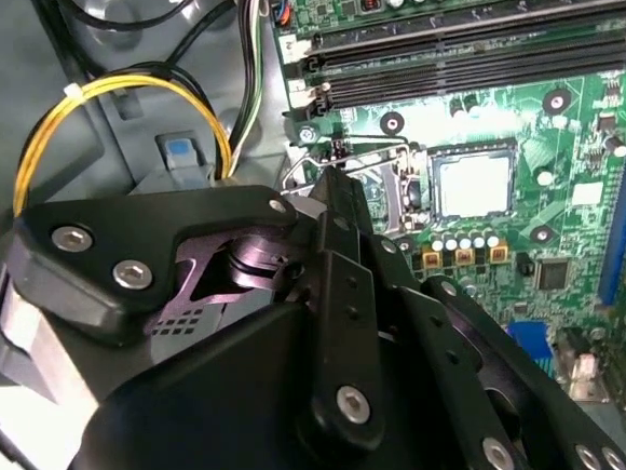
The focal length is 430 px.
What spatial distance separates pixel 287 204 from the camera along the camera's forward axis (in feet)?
0.394

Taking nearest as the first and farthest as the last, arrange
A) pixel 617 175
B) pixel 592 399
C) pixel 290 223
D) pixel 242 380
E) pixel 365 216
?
1. pixel 242 380
2. pixel 290 223
3. pixel 365 216
4. pixel 617 175
5. pixel 592 399

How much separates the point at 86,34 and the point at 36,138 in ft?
0.308

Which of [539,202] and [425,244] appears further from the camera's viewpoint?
[425,244]

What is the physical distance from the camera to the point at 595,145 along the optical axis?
205mm

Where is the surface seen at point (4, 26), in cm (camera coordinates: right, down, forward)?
(-13.5, -9.1, 18.1)

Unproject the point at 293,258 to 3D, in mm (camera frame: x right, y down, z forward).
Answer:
(-5, 6, 115)

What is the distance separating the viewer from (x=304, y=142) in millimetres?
221

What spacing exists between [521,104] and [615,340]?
149 mm

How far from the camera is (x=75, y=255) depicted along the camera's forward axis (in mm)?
70

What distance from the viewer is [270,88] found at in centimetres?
21.6

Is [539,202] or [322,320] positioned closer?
[322,320]

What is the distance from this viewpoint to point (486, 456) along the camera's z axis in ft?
0.214

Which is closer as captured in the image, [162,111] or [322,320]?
[322,320]

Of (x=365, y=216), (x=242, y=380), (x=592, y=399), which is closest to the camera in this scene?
(x=242, y=380)

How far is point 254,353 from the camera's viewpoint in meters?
0.074

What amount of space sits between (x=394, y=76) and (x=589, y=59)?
0.268 ft

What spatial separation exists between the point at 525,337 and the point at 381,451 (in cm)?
23.3

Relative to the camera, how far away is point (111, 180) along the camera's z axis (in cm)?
24.6

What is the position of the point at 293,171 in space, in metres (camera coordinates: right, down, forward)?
(-0.010, -0.033, 0.223)

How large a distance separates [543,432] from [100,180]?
23.5 cm

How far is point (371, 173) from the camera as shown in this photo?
0.228m
